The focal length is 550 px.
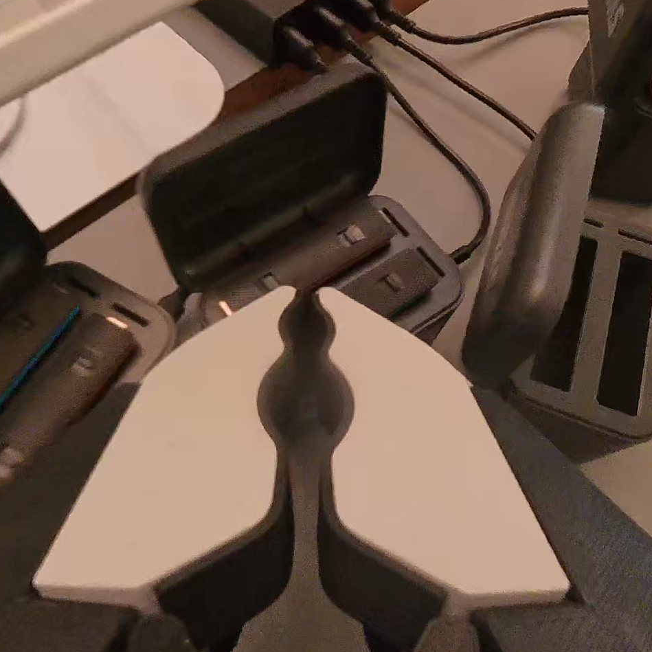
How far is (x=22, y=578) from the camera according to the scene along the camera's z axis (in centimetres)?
6.2

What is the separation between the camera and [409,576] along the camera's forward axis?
65 millimetres

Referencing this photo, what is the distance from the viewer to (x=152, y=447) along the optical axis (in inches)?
3.17

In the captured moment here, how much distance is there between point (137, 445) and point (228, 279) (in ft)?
0.291

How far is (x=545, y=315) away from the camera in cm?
12.5

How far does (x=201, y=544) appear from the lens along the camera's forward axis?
0.067m

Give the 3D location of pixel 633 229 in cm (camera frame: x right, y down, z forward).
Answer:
(10.2, -3.1, 18.7)

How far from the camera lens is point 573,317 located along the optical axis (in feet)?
0.595

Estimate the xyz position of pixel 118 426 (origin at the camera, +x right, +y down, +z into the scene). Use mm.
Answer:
(-32, 16, 84)

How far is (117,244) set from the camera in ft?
0.729

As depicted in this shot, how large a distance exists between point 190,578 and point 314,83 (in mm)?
125

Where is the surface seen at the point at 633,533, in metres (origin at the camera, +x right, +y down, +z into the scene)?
(0.039, 0.027, 0.071)

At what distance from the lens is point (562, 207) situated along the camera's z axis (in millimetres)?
134

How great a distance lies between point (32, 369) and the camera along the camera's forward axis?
147mm
